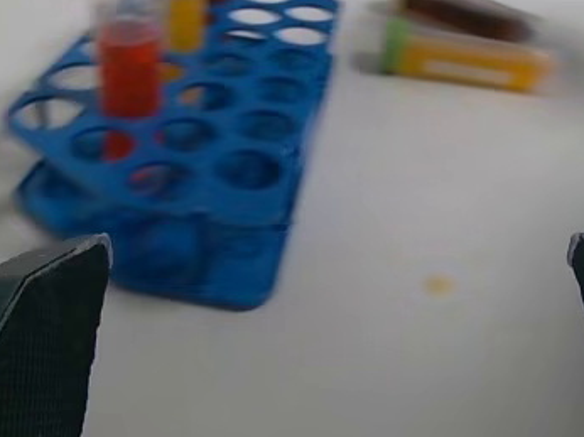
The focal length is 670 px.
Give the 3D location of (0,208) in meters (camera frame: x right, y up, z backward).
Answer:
(-0.134, 0.005, -0.301)

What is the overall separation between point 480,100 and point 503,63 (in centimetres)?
2.9

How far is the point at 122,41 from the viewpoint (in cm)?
26.6

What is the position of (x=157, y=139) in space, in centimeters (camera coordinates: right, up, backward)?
(-5.8, 3.4, -28.4)

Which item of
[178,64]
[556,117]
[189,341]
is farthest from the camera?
[556,117]

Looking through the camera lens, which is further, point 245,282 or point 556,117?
point 556,117

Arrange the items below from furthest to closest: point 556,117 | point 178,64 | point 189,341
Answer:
1. point 556,117
2. point 178,64
3. point 189,341

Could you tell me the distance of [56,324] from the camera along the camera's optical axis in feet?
0.262

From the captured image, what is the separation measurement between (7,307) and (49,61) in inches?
15.25

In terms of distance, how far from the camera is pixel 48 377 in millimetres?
77

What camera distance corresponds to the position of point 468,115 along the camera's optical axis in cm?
40.9

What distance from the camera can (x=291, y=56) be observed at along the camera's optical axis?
360 mm

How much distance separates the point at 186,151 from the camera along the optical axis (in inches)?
11.36

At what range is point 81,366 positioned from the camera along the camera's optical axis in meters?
0.087

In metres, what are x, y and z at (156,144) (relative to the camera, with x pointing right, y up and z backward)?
(-0.057, 0.031, -0.273)

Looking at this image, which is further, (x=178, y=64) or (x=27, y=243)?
(x=178, y=64)

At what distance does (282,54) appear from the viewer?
0.358m

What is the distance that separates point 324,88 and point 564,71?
0.187 meters

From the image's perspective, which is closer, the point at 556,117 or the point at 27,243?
the point at 27,243

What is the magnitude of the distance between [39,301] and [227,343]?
18.2 cm

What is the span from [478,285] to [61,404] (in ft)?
0.775

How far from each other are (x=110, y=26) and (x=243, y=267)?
11.3 centimetres

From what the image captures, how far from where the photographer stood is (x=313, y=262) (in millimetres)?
293
